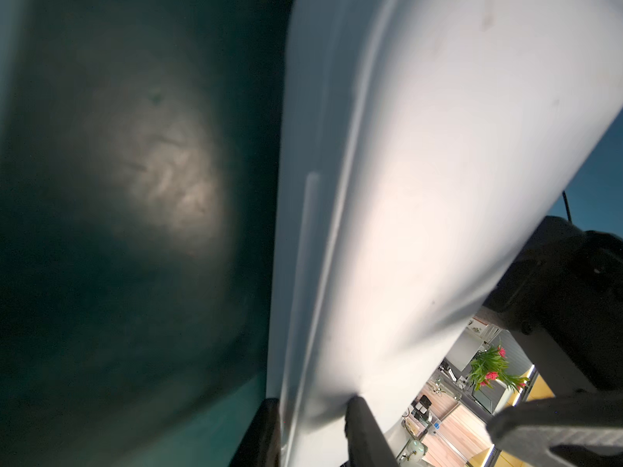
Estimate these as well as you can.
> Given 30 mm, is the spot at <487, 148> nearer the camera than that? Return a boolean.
false
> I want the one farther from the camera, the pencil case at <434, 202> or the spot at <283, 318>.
the spot at <283, 318>
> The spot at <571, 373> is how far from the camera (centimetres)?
13.3 cm
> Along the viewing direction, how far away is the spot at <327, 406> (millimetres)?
89 mm
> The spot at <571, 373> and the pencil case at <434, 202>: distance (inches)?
6.2 in
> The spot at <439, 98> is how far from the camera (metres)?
0.044 m
